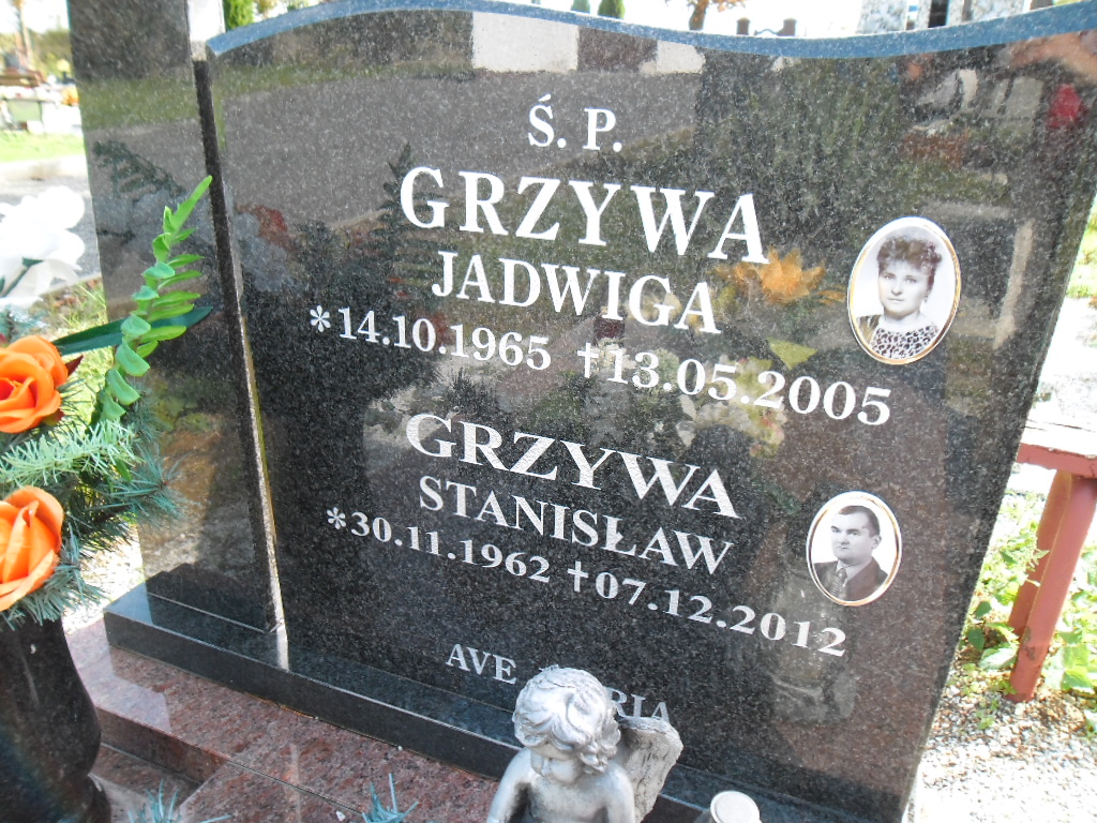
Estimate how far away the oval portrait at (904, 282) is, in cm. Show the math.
Edges: (904, 217), (904, 364)
Physical size ≈ 12.0 cm
Size in the image = 364 - 217 = 147 px
Focal length ≈ 860 px
Depth = focal length * physical size / size in the image = 860 * 12.0 / 147 = 70.2 cm
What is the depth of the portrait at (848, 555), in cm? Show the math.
Edges: (854, 491), (854, 606)
Physical size ≈ 10.7 cm
Size in the image = 606 - 491 = 115 px
Depth = focal length * physical size / size in the image = 860 * 10.7 / 115 = 80.0 cm
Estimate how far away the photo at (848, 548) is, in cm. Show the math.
Edges: (854, 491), (854, 606)
Physical size ≈ 10.7 cm
Size in the image = 606 - 491 = 115 px
Depth = focal length * physical size / size in the image = 860 * 10.7 / 115 = 80.0 cm
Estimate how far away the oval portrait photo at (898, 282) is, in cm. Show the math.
Edges: (904, 217), (904, 364)
Physical size ≈ 12.0 cm
Size in the image = 364 - 217 = 147 px
Depth = focal length * physical size / size in the image = 860 * 12.0 / 147 = 70.2 cm
